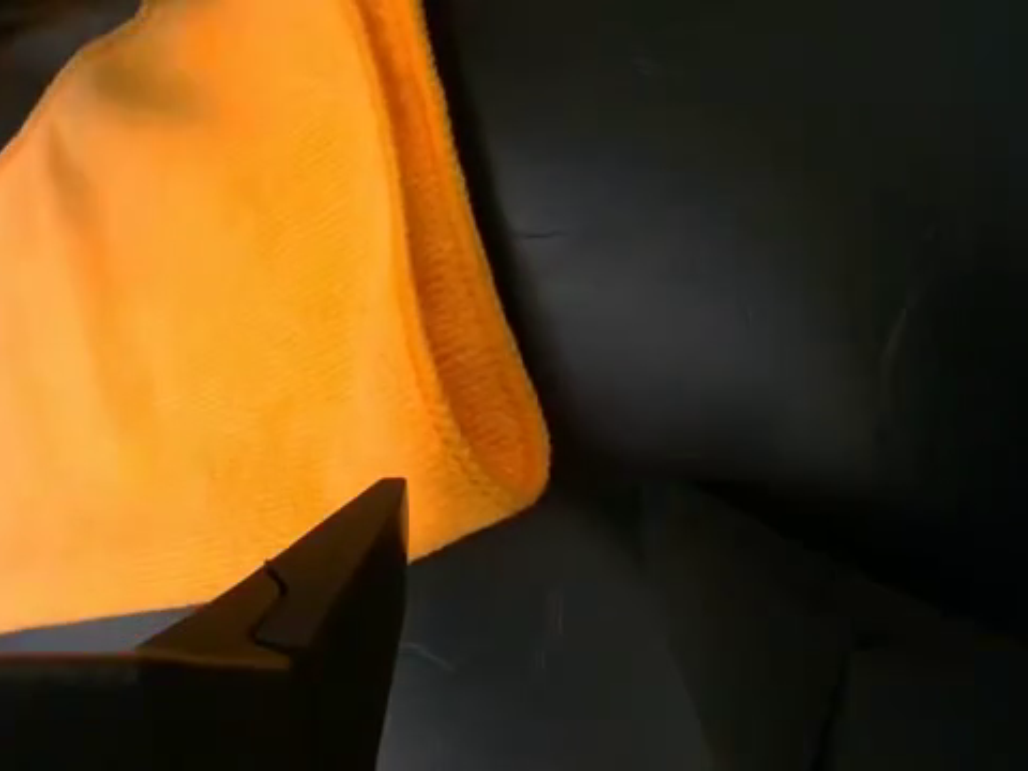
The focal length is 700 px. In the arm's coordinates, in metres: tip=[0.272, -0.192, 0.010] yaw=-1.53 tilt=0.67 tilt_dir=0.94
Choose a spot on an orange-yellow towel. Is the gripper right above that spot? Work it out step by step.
Orange-yellow towel: at (183, 339)
Where the gripper would land: (559, 506)
Error right in the image ≈ -0.104 m
Error up in the image ≈ 0.035 m
Image right, in the arm's axes = (cos(yaw), sin(yaw)) = (cos(-1.53), sin(-1.53)) = (0.041, -0.999)
Image up, in the arm's axes = (-sin(yaw), cos(yaw)) = (0.999, 0.041)
Move = error right * image right + error up * image up = -0.104 * (0.041, -0.999) + 0.035 * (0.999, 0.041) = (0.031, 0.105) m
New position = tip + move = (0.272, -0.192) + (0.031, 0.105) = (0.303, -0.087) m
Length of the move = sqrt(0.031^2 + 0.105^2) = 0.109 m
Lined up (within 0.02 m)? 0.109 >= 0.02, so no
